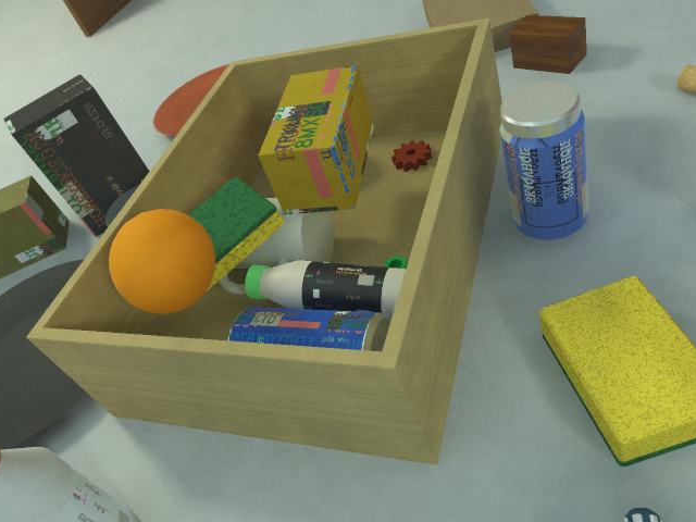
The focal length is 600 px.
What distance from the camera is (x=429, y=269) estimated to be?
395 millimetres

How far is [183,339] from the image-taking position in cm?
40.1

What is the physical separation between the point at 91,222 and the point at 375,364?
53.8 cm

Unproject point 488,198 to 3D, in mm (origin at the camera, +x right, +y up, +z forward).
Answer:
(135, 60, 580)

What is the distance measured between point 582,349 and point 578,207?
0.468 feet

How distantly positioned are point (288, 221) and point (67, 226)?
40.8 cm

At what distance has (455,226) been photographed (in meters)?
0.459

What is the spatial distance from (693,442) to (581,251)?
0.588ft

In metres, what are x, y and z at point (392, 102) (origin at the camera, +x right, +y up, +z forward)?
(0.049, 0.177, 0.673)

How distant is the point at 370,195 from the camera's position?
0.640 m

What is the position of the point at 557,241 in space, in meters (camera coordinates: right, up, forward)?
(0.180, 0.016, 0.521)

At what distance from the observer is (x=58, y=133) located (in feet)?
2.214

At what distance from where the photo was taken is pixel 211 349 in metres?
0.387

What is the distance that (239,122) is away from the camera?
0.702 m

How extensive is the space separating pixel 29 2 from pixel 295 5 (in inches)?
46.38

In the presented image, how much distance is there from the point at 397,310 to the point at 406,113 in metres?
0.374

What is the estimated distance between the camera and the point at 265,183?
718mm

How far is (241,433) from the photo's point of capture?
47.7 cm
